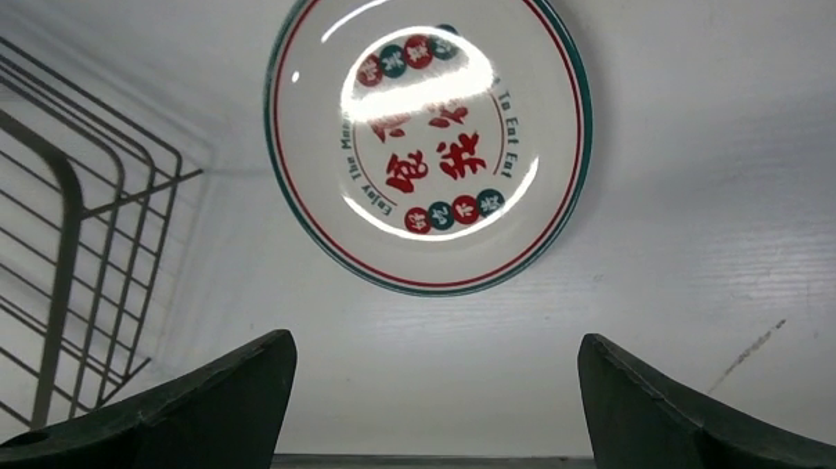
Question: Euclidean distance, fingertips → the cream plate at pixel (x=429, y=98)?
A: 18 in
B: 11 in
C: 7 in
D: 4 in
Answer: C

Question: how much further does the gripper need to advance to be level with the rack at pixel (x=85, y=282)
A: 3 in
B: 7 in
C: 5 in
Answer: B

Question: What's the horizontal offset of the rack from the tool tip in this view?
A: 11 in to the right
B: 11 in to the left
Answer: B

